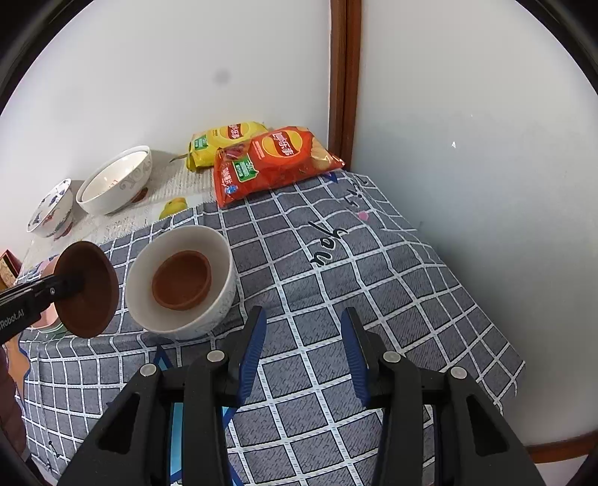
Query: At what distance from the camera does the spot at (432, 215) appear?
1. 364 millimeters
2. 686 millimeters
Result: 1.
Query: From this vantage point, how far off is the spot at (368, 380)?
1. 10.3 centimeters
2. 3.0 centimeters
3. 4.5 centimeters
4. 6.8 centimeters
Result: 4.
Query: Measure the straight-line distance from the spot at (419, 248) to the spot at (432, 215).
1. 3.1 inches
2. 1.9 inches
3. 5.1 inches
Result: 3.
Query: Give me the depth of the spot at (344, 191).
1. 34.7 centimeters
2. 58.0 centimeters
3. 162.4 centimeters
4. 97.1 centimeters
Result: 1.
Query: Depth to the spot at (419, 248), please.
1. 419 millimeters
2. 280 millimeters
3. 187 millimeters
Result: 2.
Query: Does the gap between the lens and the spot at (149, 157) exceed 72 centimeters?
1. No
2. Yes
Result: 1.
